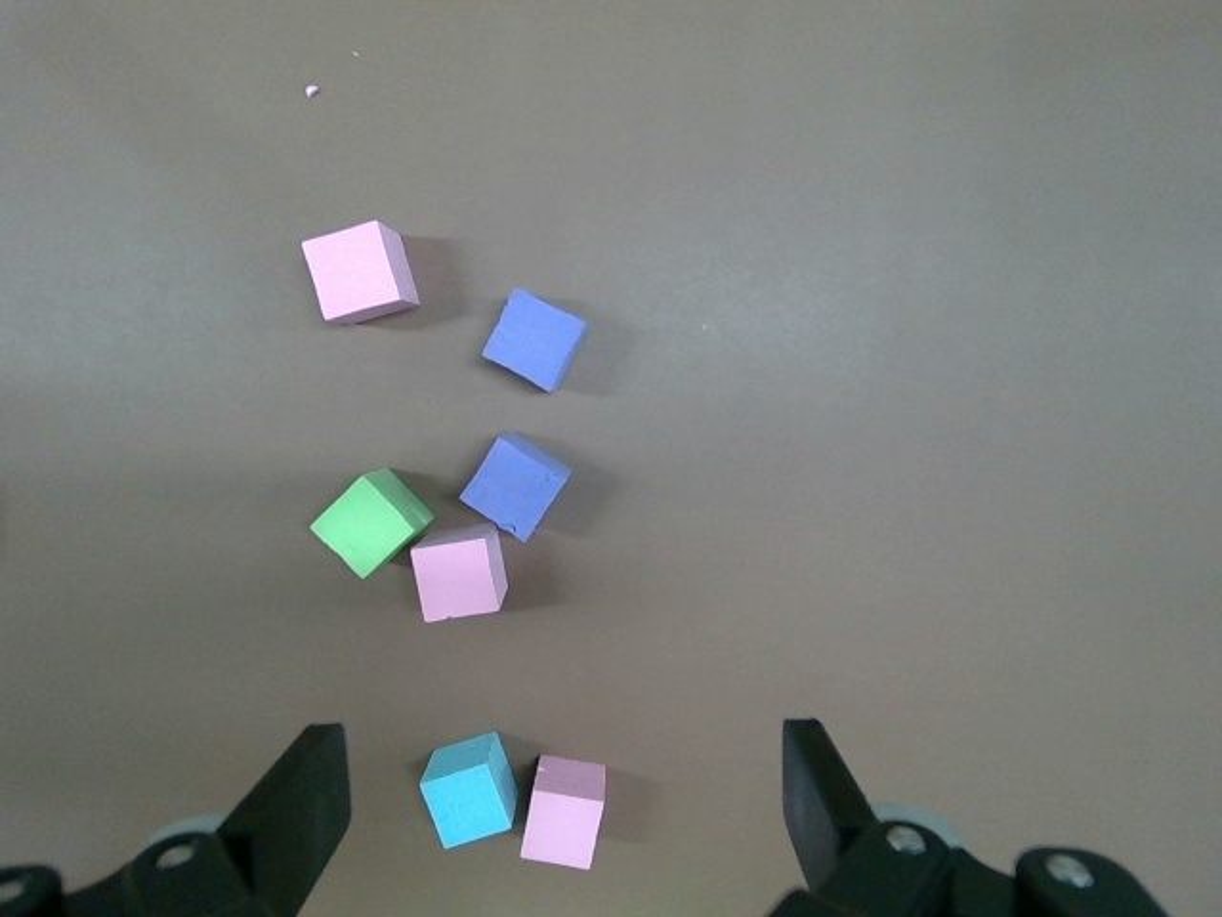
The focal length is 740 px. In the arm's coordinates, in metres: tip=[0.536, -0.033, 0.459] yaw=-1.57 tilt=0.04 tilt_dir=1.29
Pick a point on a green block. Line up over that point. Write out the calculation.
Green block: pixel (371, 524)
Going straight down, the gripper lands at: (615, 473)
Gap right in the image ≈ -0.190 m
Gap up in the image ≈ -0.031 m
Image right, in the arm's axes = (cos(yaw), sin(yaw)) = (cos(-1.57), sin(-1.57)) = (0.001, -1.000)
Image up, in the arm's axes = (-sin(yaw), cos(yaw)) = (1.000, 0.001)
Move = gap right * image right + gap up * image up = -0.190 * (0.001, -1.000) + (-0.031) * (1.000, 0.001) = (-0.031, 0.190) m
Target = tip + move = (0.536, -0.033) + (-0.031, 0.190) = (0.505, 0.157) m
Length of the move = sqrt((-0.031)^2 + 0.190^2) = 0.193 m
Already lined up (within 0.02 m)? 0.193 >= 0.02, so no
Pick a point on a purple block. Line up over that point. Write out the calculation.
Purple block: pixel (537, 335)
Going straight down, the gripper lands at: (615, 473)
Gap right in the image ≈ -0.057 m
Gap up in the image ≈ 0.113 m
Image right, in the arm's axes = (cos(yaw), sin(yaw)) = (cos(-1.57), sin(-1.57)) = (0.001, -1.000)
Image up, in the arm's axes = (-sin(yaw), cos(yaw)) = (1.000, 0.001)
Move = gap right * image right + gap up * image up = -0.057 * (0.001, -1.000) + 0.113 * (1.000, 0.001) = (0.113, 0.057) m
Target = tip + move = (0.536, -0.033) + (0.113, 0.057) = (0.649, 0.024) m
Length of the move = sqrt(0.113^2 + 0.057^2) = 0.127 m
Already lined up (within 0.02 m)? 0.127 >= 0.02, so no
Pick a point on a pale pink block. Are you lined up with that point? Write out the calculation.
Pale pink block: pixel (461, 564)
Going straight down, the gripper lands at: (615, 473)
Gap right in the image ≈ -0.119 m
Gap up in the image ≈ -0.062 m
Image right, in the arm's axes = (cos(yaw), sin(yaw)) = (cos(-1.57), sin(-1.57)) = (0.001, -1.000)
Image up, in the arm's axes = (-sin(yaw), cos(yaw)) = (1.000, 0.001)
Move = gap right * image right + gap up * image up = -0.119 * (0.001, -1.000) + (-0.062) * (1.000, 0.001) = (-0.062, 0.119) m
Target = tip + move = (0.536, -0.033) + (-0.062, 0.119) = (0.474, 0.086) m
Length of the move = sqrt((-0.062)^2 + 0.119^2) = 0.134 m
Lined up (within 0.02 m)? 0.134 >= 0.02, so no
